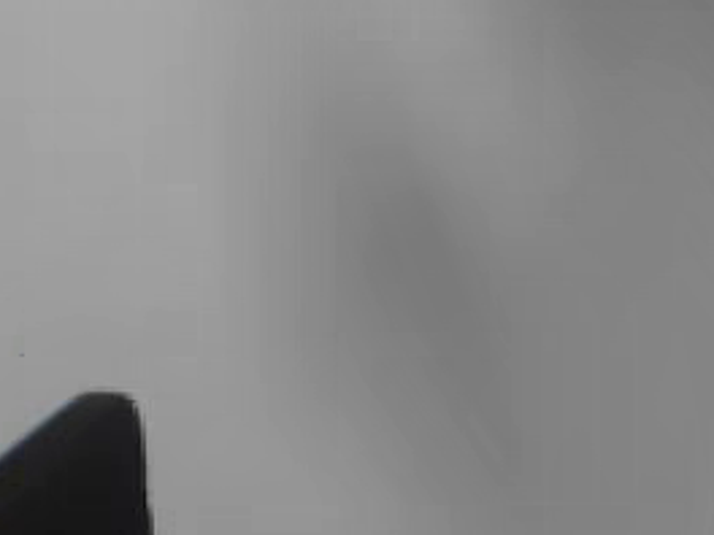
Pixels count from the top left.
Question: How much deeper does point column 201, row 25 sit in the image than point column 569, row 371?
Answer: 4.7 centimetres

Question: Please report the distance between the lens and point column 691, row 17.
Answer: 24.2 centimetres

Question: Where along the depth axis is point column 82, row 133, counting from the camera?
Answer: 31.5 centimetres

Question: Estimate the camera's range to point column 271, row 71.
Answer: 29.0 centimetres

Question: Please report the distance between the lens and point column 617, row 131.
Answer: 24.9 centimetres

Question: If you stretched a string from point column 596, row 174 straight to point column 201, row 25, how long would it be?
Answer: 10.1 centimetres

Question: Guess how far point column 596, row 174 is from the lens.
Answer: 25.1 centimetres

